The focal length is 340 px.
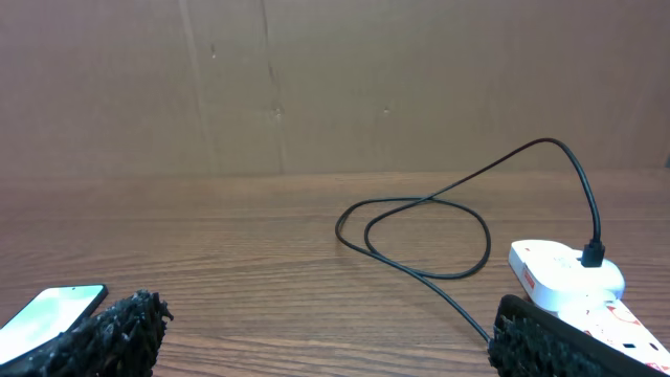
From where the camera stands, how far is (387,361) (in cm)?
28.4

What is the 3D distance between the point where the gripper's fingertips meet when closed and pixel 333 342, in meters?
0.236

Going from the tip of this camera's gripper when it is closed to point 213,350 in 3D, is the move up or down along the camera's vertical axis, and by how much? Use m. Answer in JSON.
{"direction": "down", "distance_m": 0.114}

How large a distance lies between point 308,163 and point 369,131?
0.130m

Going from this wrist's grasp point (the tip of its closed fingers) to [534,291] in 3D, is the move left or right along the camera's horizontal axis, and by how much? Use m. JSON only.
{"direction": "right", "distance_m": 0.177}

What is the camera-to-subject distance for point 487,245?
409mm

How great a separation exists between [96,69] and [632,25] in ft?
2.849

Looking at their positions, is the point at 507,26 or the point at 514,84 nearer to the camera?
the point at 507,26

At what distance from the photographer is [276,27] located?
21.40 inches

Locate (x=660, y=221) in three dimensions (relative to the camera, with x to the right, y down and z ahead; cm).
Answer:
(42.0, 4.4, 43.0)

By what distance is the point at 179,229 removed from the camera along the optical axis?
0.505 m

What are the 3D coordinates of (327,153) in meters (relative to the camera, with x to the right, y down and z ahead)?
(-0.009, -0.062, 0.627)

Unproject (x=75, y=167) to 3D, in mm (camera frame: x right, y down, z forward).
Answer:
(-541, -42, 710)

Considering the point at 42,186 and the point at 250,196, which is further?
the point at 42,186

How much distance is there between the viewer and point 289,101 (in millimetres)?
593

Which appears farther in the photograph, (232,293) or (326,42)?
(326,42)

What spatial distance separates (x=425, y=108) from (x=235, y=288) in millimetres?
409

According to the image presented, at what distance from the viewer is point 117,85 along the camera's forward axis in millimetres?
619

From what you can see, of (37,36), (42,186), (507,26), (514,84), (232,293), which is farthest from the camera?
(42,186)

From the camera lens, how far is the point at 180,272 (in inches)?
16.21

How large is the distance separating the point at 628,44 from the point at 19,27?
0.995m

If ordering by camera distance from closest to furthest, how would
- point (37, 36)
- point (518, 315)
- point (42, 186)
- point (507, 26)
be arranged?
point (518, 315), point (507, 26), point (37, 36), point (42, 186)

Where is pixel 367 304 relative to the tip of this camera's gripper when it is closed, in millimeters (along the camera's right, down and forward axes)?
(37, 84, 250)

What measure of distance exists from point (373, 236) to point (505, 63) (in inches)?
13.53

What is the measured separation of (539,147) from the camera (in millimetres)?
573

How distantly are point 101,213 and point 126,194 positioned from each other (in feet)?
0.224

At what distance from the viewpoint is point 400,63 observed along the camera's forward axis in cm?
54.4
